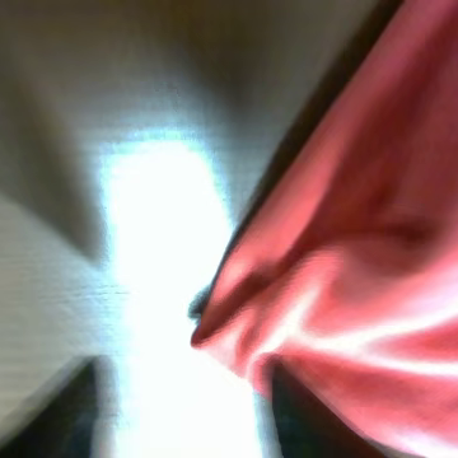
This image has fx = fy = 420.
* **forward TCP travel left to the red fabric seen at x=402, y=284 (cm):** 1.5
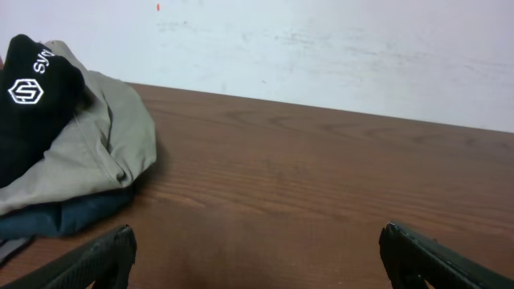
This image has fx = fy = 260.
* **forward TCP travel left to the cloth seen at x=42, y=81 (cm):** 15.4
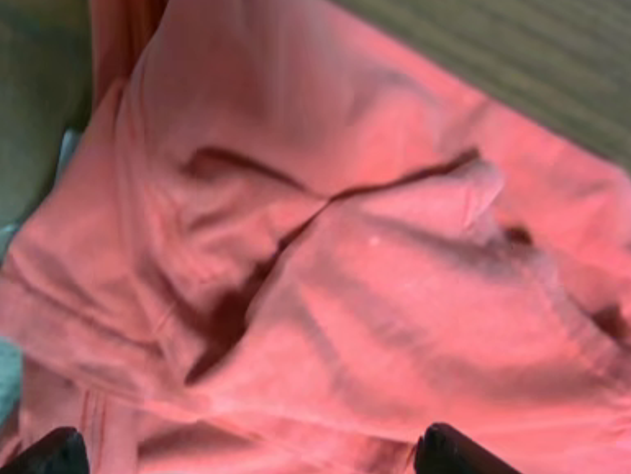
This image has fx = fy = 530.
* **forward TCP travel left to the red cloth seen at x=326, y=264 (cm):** 10.7
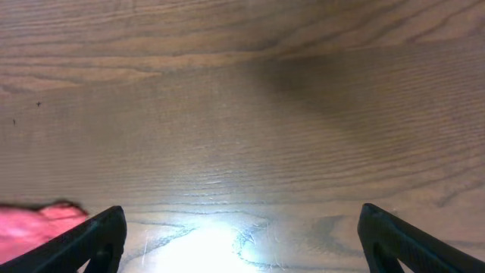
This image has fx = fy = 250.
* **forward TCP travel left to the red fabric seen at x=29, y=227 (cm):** 14.5
